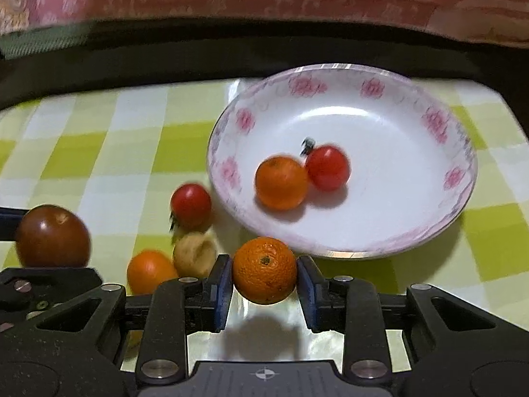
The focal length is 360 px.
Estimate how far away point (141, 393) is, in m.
0.047
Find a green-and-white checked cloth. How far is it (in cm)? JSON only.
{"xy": [72, 156], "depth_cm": 29.3}
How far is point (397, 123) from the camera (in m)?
0.275
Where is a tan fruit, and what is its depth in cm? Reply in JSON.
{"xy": [194, 254], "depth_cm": 20.2}
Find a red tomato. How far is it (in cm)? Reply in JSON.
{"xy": [327, 167], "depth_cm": 22.7}
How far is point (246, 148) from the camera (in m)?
0.267
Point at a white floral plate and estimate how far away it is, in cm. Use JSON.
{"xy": [448, 175], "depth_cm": 22.4}
